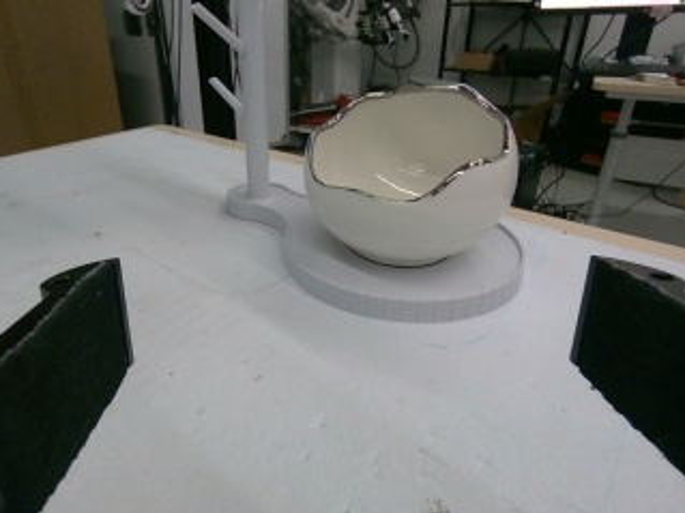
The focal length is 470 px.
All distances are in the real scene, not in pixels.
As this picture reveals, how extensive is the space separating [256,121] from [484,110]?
0.590ft

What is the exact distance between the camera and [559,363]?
0.252 metres

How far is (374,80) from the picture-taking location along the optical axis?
133.31 inches

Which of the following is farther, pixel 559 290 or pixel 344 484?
pixel 559 290

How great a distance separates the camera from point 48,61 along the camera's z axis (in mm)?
1701

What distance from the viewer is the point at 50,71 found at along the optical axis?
1.721 m

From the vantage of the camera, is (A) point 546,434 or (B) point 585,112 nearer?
(A) point 546,434

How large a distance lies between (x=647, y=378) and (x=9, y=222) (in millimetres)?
458

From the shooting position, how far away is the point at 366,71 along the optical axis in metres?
3.373

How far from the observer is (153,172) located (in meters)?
0.507

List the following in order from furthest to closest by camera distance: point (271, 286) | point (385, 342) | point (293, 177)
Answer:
point (293, 177), point (271, 286), point (385, 342)

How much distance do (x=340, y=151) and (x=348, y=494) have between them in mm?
228

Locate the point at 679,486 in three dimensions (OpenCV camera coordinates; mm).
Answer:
(129, 88, 191)

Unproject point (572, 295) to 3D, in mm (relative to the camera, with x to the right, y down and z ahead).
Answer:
(145, 25, 311)

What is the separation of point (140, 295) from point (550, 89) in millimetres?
2926

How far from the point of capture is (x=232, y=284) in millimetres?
307

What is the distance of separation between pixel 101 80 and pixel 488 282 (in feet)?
6.929

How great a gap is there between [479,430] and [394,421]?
1.46 inches

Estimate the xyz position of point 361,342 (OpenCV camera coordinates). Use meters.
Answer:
(0.010, 0.047, 0.259)

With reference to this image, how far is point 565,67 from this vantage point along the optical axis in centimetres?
269.3

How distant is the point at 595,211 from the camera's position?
5.615 feet

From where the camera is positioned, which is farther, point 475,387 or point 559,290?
point 559,290

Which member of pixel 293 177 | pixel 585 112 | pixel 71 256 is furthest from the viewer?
pixel 585 112
